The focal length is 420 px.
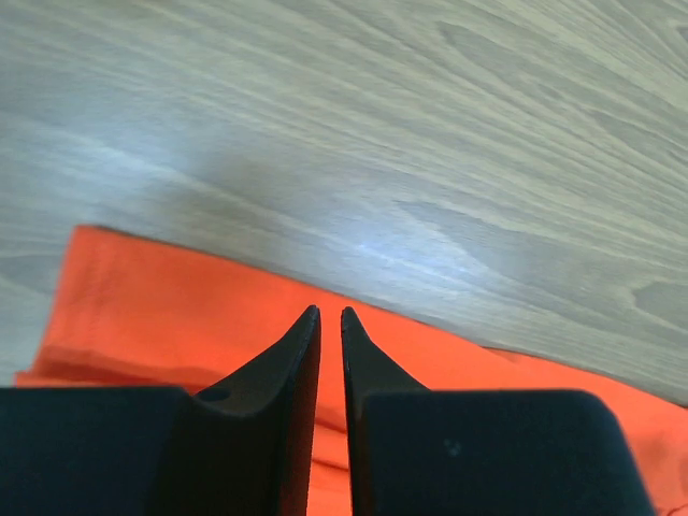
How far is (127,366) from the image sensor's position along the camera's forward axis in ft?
0.62

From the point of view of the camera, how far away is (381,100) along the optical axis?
21.3 centimetres

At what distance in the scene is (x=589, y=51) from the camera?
25.0 cm

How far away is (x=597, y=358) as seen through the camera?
11.23 inches

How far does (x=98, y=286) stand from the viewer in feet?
0.59

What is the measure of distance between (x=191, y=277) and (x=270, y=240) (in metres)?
0.04

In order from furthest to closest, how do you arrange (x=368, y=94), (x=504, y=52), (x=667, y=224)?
1. (x=667, y=224)
2. (x=504, y=52)
3. (x=368, y=94)

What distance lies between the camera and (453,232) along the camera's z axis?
0.776 ft

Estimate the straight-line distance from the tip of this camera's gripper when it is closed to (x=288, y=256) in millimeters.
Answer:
67

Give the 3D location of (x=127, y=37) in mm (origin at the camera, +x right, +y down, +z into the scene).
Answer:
(-92, -95, 175)

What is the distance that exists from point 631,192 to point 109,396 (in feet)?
1.06

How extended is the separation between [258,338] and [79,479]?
0.591ft

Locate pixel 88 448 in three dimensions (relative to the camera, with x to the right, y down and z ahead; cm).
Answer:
(-1.9, 1.4, 3.0)

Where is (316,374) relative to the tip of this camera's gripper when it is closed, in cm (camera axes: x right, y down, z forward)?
(-0.4, 1.8, -0.9)

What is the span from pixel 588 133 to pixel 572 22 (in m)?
0.07

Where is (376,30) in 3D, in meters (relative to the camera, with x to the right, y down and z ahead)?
(0.015, -0.115, 0.208)

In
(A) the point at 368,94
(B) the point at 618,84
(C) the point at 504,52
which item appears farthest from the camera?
(B) the point at 618,84

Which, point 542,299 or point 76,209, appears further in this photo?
point 542,299

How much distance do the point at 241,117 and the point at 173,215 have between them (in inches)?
2.14

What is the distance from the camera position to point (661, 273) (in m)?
0.29

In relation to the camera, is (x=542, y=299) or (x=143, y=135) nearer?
(x=143, y=135)

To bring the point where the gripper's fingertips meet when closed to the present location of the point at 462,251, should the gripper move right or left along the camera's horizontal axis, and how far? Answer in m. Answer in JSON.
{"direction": "right", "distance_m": 0.073}

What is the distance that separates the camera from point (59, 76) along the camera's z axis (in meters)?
0.17

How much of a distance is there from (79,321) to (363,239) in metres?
0.14

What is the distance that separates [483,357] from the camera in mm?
245

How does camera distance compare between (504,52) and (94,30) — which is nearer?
(94,30)

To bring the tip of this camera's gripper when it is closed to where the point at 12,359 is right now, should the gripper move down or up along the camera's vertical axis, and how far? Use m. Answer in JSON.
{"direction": "down", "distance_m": 0.022}
